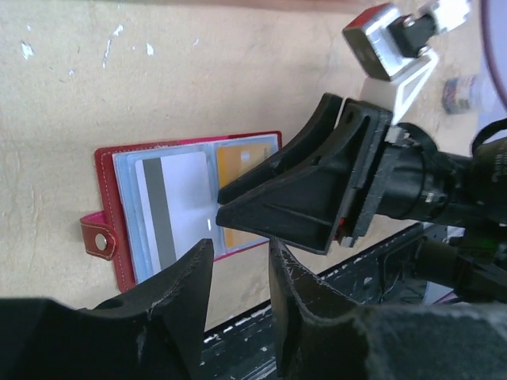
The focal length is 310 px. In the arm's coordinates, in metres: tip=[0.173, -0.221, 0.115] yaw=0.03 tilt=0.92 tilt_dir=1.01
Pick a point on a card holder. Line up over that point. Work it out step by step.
Card holder: pixel (104, 231)
Going straight down, the gripper lands at: (166, 215)
Error right in the picture: about -0.045 m
Error up in the picture: about -0.003 m
Picture right, in the arm's axes = (cos(yaw), sin(yaw)) = (cos(0.03), sin(0.03)) = (1.000, 0.030)
Picture up, in the arm's axes = (-sin(yaw), cos(yaw)) = (-0.030, 1.000)
Move = error right * picture right + error up * picture up = -0.045 * (1.000, 0.030) + (-0.003) * (-0.030, 1.000) = (-0.045, -0.004) m
Target = tip + move = (0.173, -0.221) + (-0.045, -0.004) = (0.128, -0.225) m
Distance to move = sqrt((-0.045)^2 + (-0.004)^2) = 0.045 m
Already lined up (within 0.02 m)? 0.045 >= 0.02, so no
